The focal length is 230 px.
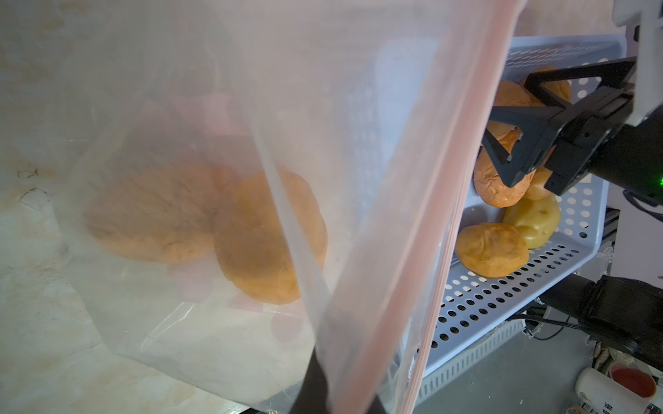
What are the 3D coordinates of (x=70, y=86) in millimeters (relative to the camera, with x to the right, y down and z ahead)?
(-165, -66, 145)

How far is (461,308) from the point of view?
273mm

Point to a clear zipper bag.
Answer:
[215,107]

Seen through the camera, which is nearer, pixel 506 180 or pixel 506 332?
pixel 506 180

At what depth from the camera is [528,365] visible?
1.517ft

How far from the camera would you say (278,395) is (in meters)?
0.238

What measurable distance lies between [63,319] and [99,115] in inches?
5.31

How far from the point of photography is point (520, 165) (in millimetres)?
193

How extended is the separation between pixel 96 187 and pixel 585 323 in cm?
57.9

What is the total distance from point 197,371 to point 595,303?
0.509 metres

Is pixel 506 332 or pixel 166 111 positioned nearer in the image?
pixel 166 111

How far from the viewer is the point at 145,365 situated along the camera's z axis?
0.187m

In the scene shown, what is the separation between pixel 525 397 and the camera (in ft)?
1.567

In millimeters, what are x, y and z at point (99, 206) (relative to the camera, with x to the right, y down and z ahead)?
(-156, 5, 154)

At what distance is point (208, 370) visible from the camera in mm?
207

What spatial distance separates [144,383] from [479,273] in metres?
0.355

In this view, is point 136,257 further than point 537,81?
No

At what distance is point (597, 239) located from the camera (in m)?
0.312
